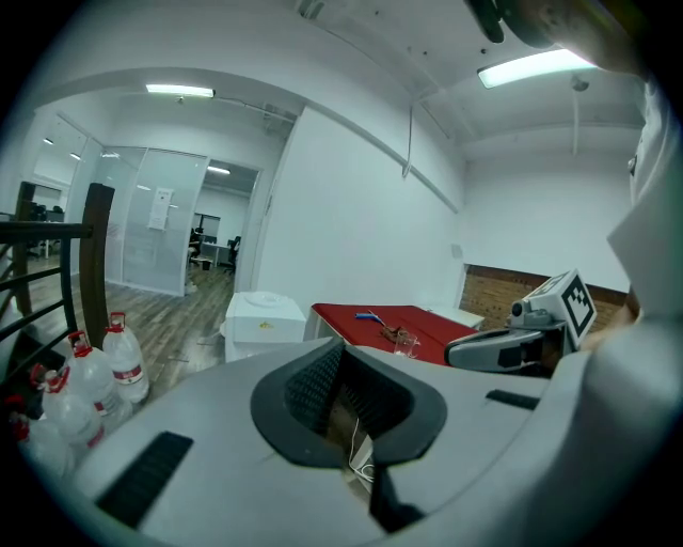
farther object (the surface at (465, 366) | the surface at (376, 127)) = the surface at (376, 127)
Euclidean the surface at (256, 170)–the surface at (342, 123) = 6 ft
the surface at (457, 319)/the surface at (342, 123) closer to camera = the surface at (342, 123)
further back: the surface at (256, 170) or the surface at (213, 233) = the surface at (213, 233)
